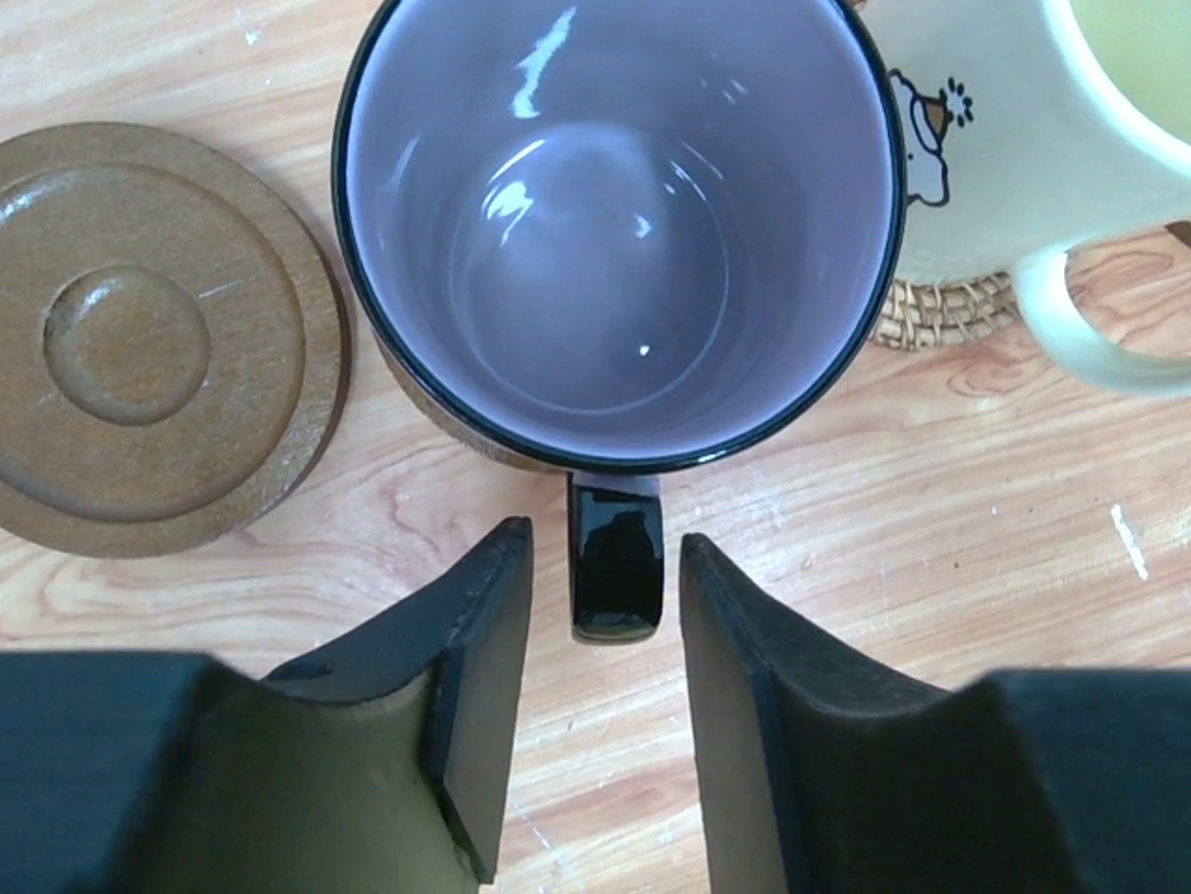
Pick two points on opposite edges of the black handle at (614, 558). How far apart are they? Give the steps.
Actual span ≈ 1.6 cm
Edges: (570, 558), (663, 558)
Apparent span = 663 − 570 = 93 px
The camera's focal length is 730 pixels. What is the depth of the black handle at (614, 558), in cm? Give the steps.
Depth = focal length × actual span / apparent span = 730 × 1.6 / 93 = 12.6 cm
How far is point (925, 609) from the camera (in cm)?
22.1
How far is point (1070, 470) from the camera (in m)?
0.224
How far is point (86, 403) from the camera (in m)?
0.186
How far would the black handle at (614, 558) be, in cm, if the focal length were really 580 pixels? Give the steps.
Depth = focal length × actual span / apparent span = 580 × 1.6 / 93 = 10.0 cm
